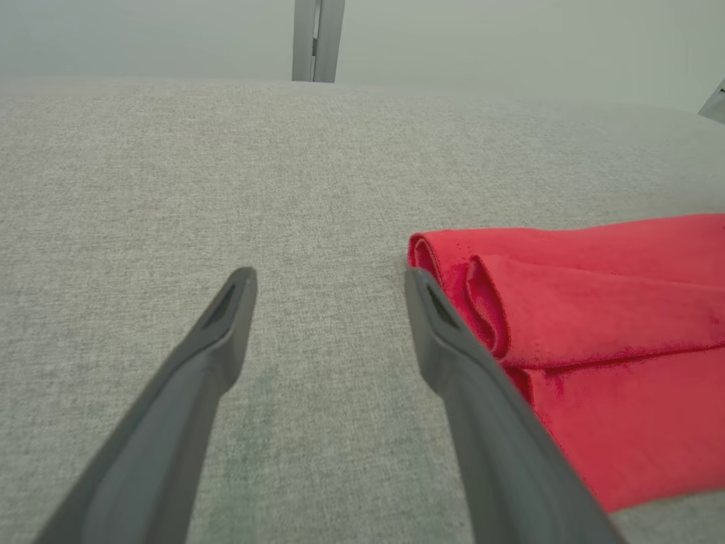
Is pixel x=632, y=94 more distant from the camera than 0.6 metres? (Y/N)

Y

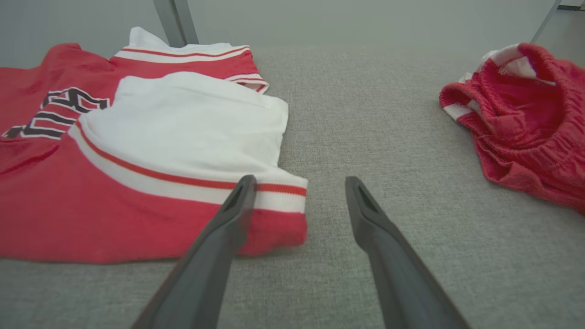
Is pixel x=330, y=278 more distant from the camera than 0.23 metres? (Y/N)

N

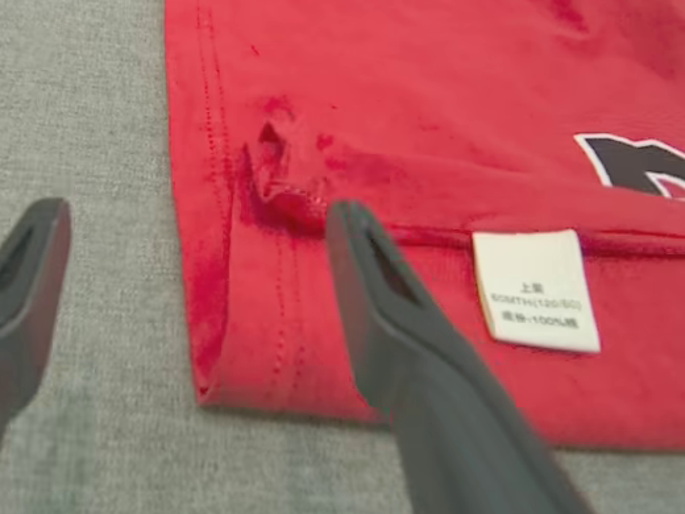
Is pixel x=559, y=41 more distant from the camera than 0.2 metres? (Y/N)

Y

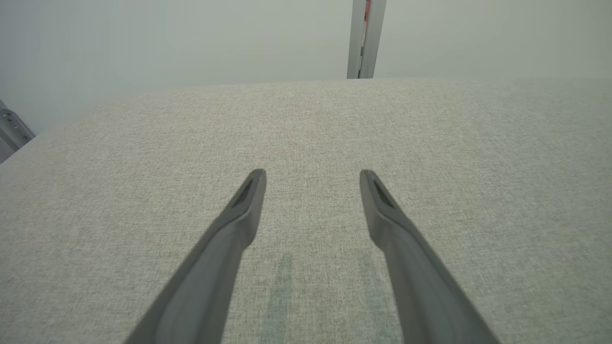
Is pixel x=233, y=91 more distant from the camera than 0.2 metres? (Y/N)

Y

